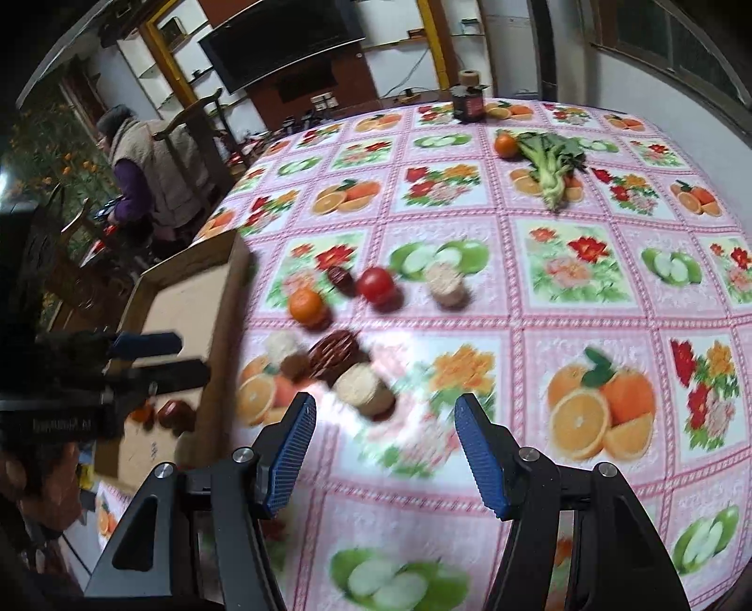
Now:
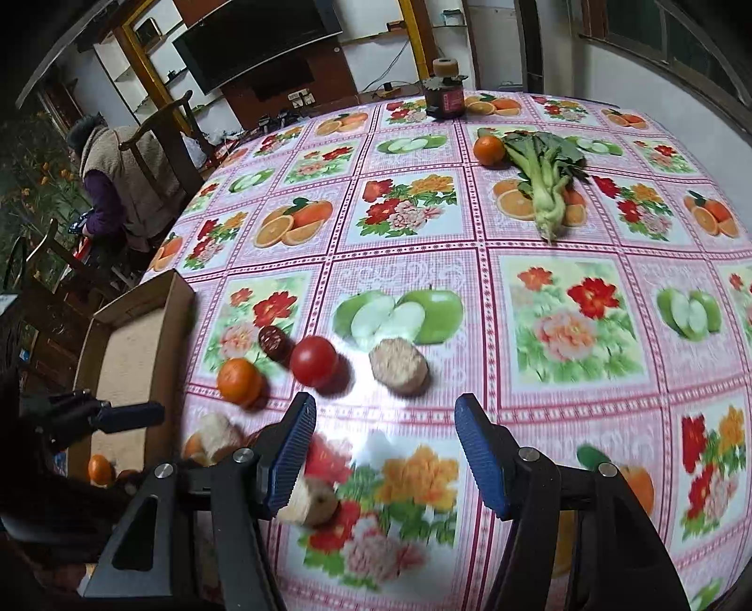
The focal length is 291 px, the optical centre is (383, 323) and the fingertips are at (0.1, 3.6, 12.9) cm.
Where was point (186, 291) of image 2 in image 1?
[245, 249]
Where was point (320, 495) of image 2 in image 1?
[383, 383]
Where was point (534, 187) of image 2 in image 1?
[540, 173]
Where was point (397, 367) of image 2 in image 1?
[446, 281]
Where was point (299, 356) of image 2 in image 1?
[365, 280]
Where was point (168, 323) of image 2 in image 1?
[232, 271]
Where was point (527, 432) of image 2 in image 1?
[544, 334]
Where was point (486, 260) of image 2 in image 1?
[505, 222]
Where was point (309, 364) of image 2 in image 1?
[374, 285]
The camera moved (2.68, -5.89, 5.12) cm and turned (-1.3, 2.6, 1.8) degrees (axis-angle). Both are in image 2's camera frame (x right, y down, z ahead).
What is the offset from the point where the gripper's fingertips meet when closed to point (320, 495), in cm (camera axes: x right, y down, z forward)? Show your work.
Match in image 1: (383, 383)
Lens distortion: too large to triangulate
Depth: about 13.2 cm
Right of the camera: about -3.4 cm
Down from the camera: about 9.1 cm
From the fingertips = (right, down, depth) - fingertips = (-3.4, 9.1, 13.2) - (0.1, 3.6, 12.9) = (-3.5, 5.5, 0.3) cm
Between the fingers? no
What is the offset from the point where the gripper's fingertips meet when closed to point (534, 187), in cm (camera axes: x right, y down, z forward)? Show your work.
Match in image 1: (540, 173)
Lens distortion: too large to triangulate
Depth: about 18.9 cm
Right of the camera: about 11.9 cm
Down from the camera: about -10.7 cm
From the fingertips = (right, down, depth) - fingertips = (11.9, -10.7, 18.9) - (0.1, 3.6, 12.9) = (11.8, -14.3, 6.0) cm
Between the fingers? no
